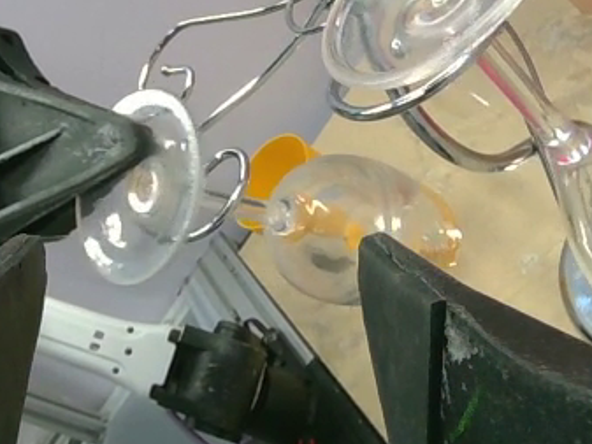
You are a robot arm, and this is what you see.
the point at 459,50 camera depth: 17.3cm
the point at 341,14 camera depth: 21.0cm
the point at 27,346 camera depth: 13.1cm
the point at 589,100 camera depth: 56.8cm
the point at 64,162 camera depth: 24.7cm
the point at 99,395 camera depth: 89.9cm
